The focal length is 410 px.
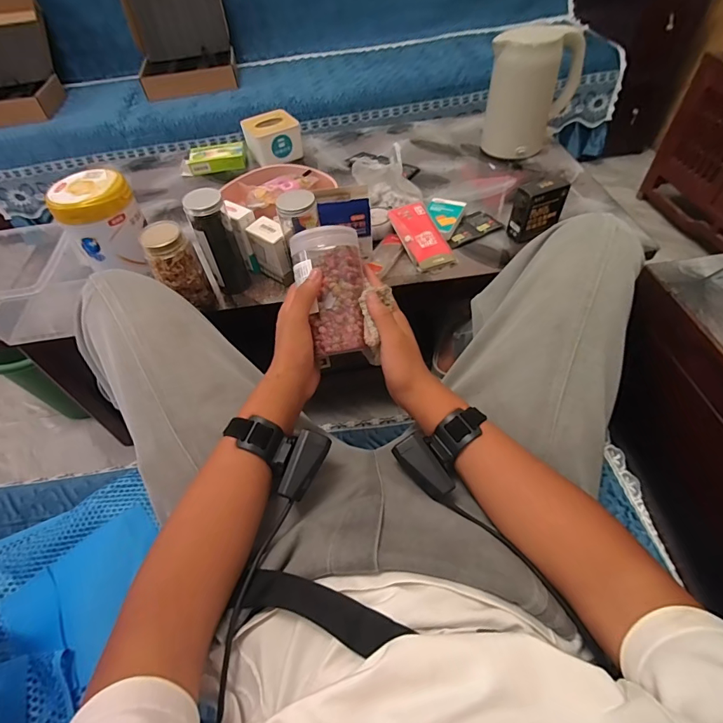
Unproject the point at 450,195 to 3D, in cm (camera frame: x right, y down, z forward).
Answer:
(20.8, -38.6, 96.3)

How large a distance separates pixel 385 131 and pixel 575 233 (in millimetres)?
809

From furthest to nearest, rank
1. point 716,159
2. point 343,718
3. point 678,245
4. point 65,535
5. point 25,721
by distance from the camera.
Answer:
1. point 678,245
2. point 716,159
3. point 65,535
4. point 25,721
5. point 343,718

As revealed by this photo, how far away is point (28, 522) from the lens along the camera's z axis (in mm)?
582

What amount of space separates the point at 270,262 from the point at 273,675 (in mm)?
621

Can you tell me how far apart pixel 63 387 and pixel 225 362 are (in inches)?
24.91

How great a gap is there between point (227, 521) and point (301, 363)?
171 millimetres

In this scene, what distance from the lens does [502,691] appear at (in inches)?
11.27

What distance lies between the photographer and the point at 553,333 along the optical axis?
0.481 metres

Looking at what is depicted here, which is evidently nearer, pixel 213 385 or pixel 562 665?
pixel 562 665

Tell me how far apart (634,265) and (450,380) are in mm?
264

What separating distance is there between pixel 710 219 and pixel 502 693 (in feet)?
5.702

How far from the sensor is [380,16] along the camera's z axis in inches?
65.96

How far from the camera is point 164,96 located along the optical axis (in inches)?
62.98

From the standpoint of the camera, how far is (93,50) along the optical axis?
5.679 feet

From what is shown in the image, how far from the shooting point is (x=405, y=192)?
0.905 meters

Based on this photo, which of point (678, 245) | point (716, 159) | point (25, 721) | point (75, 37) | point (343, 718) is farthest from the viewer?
point (75, 37)

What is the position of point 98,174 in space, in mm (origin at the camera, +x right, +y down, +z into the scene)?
(-454, -322, 713)

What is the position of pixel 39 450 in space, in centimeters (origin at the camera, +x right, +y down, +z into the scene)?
(-87.9, 24.4, 113.1)

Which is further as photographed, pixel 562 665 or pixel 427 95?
pixel 427 95

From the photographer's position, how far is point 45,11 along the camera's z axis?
162.1cm

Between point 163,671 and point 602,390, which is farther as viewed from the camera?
point 602,390

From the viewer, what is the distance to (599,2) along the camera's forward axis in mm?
1525
